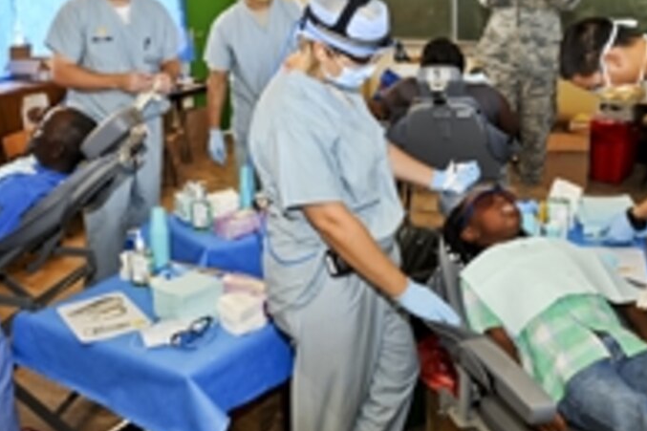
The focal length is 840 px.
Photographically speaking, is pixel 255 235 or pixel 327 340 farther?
pixel 255 235

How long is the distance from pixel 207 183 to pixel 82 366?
136 inches

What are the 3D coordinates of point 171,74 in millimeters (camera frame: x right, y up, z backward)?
(-619, 575, -3428)

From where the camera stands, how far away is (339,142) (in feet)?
5.93

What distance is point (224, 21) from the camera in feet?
11.5

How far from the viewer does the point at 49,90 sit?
16.8ft

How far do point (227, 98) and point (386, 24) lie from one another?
15.1ft

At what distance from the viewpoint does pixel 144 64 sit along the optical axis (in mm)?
3364

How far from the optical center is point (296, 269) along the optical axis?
1.88 m

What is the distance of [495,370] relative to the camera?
1682 millimetres

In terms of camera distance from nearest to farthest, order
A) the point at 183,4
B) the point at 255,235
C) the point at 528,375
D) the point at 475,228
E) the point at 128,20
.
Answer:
the point at 528,375
the point at 475,228
the point at 255,235
the point at 128,20
the point at 183,4

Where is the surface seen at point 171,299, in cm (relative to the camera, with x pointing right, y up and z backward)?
(-37, -21, -205)

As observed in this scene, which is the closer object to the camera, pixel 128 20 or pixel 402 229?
pixel 402 229

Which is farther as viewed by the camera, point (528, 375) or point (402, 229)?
point (402, 229)

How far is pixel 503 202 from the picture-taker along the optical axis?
2167 mm

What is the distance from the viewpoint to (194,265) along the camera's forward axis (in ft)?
8.47

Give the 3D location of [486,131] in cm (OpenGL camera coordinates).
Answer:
(57, 29, -294)

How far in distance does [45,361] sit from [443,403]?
3.34 ft

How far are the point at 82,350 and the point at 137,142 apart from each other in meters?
0.85

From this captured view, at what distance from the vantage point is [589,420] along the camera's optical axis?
1.73m

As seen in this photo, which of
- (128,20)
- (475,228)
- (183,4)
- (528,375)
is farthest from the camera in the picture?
(183,4)

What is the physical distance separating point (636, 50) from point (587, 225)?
0.63 m

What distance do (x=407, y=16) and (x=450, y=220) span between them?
387 cm
